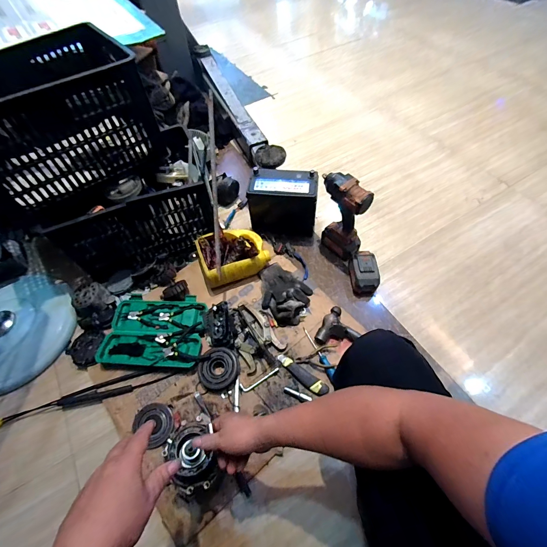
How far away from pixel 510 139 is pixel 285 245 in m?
1.245

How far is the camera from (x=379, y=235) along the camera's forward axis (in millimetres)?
1102

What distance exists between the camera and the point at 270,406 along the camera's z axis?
78.0 centimetres

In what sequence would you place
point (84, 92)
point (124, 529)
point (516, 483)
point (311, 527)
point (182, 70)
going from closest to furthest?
point (516, 483)
point (124, 529)
point (311, 527)
point (84, 92)
point (182, 70)

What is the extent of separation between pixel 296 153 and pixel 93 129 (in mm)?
878

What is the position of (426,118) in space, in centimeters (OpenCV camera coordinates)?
(78.0, -78.6, 148.0)

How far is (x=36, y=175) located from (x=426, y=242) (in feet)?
4.056

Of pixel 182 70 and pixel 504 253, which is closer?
pixel 504 253

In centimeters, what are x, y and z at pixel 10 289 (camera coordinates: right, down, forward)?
(-89.8, 5.4, 99.3)

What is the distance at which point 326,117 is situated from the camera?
147.5 cm

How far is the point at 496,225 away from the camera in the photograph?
1104 millimetres

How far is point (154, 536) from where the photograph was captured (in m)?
0.643

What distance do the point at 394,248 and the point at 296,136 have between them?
2.598 ft

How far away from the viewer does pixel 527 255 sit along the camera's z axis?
102.4 cm

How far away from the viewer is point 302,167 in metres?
1.331

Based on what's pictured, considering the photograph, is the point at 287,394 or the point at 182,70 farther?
the point at 182,70

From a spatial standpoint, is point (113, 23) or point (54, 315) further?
point (113, 23)

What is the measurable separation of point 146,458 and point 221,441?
1.284ft

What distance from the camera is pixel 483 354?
863 mm

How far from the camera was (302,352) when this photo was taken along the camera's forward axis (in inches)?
33.44

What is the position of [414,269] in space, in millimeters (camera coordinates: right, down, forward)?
(478, -13, 987)

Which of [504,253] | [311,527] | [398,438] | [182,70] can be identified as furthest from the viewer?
[182,70]

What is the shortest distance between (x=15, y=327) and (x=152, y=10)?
5.018 ft
